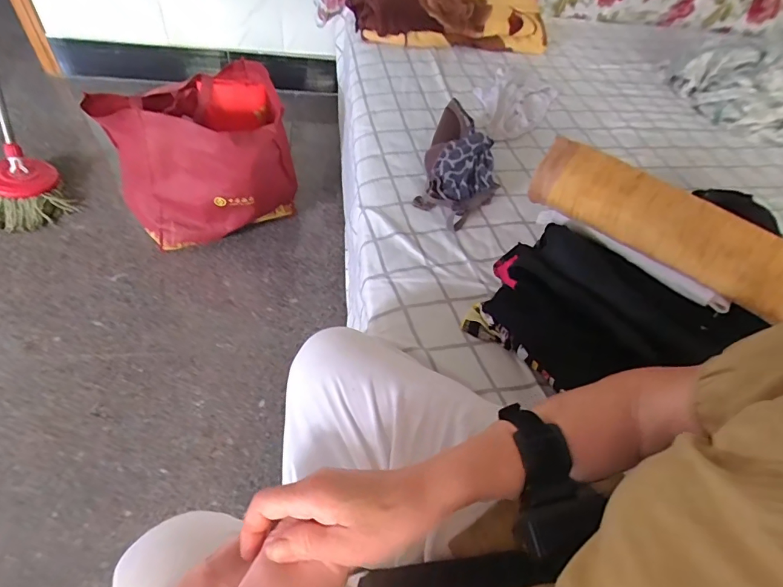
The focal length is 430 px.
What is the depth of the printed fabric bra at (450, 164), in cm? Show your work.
Edge pixels: (459, 102), (416, 207)
True size: about 18.9 cm
Apparent size = sqrt((459 - 416)^2 + (207 - 102)^2) = 113 px
Distance from the camera = focal length * true size / apparent size = 430 * 18.9 / 113 = 71.9 cm
